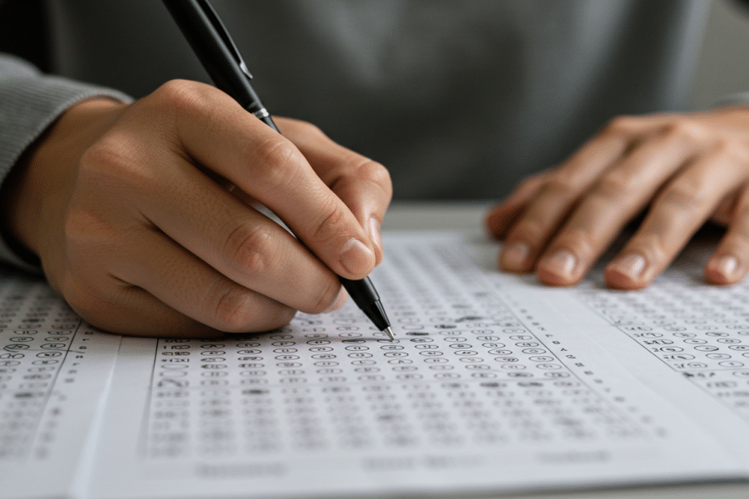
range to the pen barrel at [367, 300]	26.2 centimetres.
